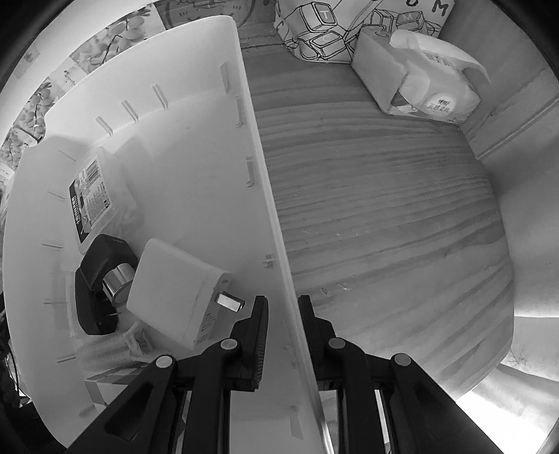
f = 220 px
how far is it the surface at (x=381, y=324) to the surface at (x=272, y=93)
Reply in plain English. 29.8 centimeters or so.
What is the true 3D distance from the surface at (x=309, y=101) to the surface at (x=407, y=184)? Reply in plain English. approx 15.7 centimeters
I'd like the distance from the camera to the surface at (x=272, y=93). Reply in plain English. The surface at (x=272, y=93) sits about 22.5 centimeters away.
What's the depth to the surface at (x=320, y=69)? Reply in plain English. The camera is 23.6 centimeters from the surface at (x=320, y=69).
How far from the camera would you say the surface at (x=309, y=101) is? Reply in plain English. 22.5 centimeters from the camera.
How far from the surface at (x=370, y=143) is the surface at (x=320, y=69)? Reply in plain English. About 15.0 centimeters, straight-line.
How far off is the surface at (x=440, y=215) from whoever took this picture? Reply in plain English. Looks like 20.6 centimeters.
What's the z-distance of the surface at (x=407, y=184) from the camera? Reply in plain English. I'd estimate 21.0 centimeters.
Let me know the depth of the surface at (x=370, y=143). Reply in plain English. It's about 21.7 centimeters away.
